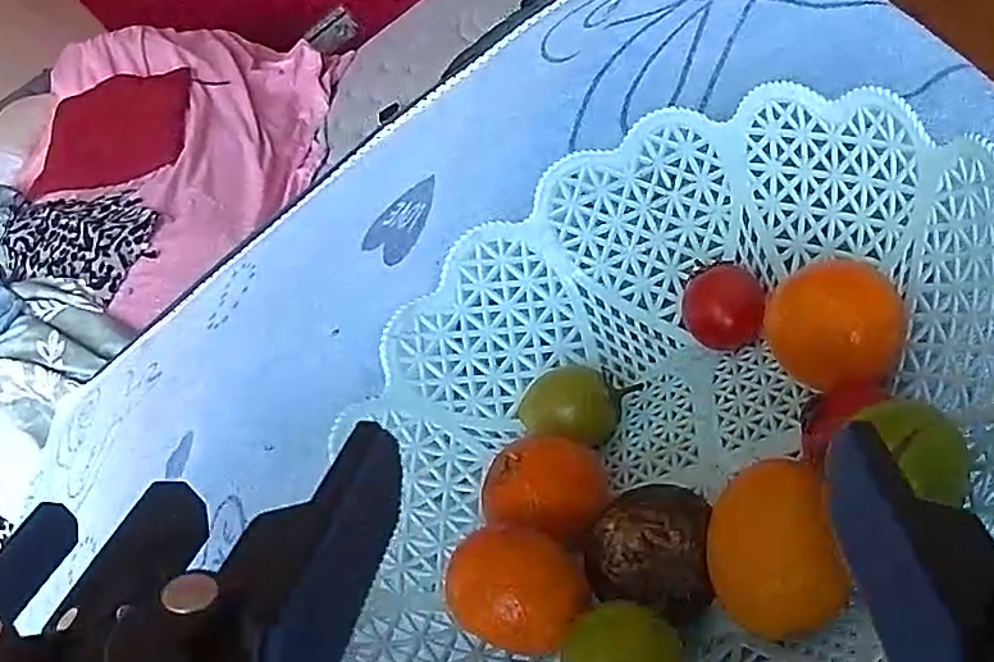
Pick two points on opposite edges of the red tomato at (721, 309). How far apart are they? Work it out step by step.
True span ≈ 2.8 cm
Opposite edges: (716, 349), (728, 263)
Span in the image = √((728 - 716)² + (349 - 263)²) = 87 px
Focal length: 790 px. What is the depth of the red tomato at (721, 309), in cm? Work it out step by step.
Depth = focal length × true span / span in the image = 790 × 2.8 / 87 = 25.4 cm
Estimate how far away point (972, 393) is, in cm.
18.0
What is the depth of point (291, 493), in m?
0.355
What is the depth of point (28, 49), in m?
2.504
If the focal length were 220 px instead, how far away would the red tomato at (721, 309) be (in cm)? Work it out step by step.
Depth = focal length × true span / span in the image = 220 × 2.8 / 87 = 7.1 cm
